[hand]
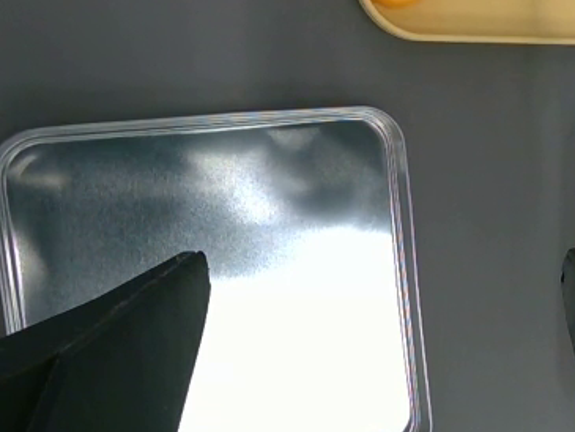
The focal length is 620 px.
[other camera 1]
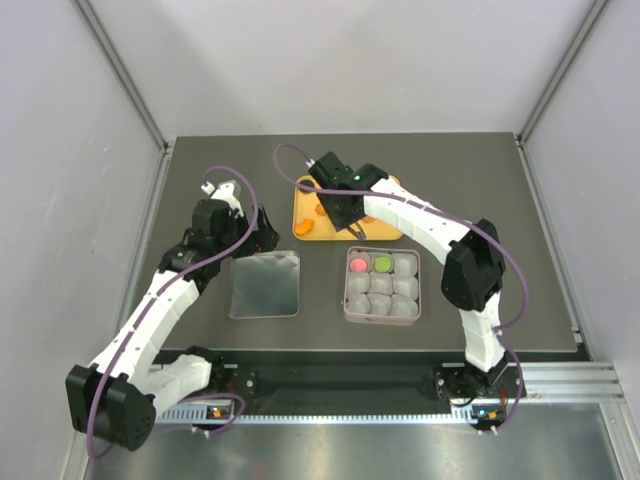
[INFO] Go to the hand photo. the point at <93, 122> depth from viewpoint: 11.2 in.
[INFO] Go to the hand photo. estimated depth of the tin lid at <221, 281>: 11.8 in.
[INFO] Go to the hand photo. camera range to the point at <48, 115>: 11.0 in.
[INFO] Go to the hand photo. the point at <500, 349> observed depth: 13.3 in.
